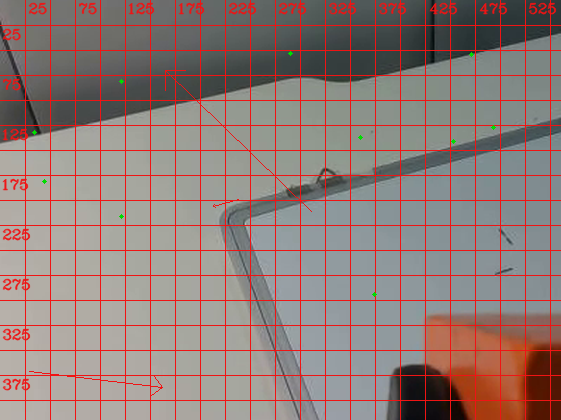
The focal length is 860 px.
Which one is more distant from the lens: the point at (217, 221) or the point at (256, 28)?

the point at (256, 28)

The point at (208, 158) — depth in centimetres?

72.6 cm

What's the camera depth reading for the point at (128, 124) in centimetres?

77.8 cm

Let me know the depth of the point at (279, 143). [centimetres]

72.9 cm

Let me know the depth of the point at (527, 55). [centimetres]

79.5 cm

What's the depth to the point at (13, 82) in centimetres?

81.0 cm

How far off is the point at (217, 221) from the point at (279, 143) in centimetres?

10.6 cm

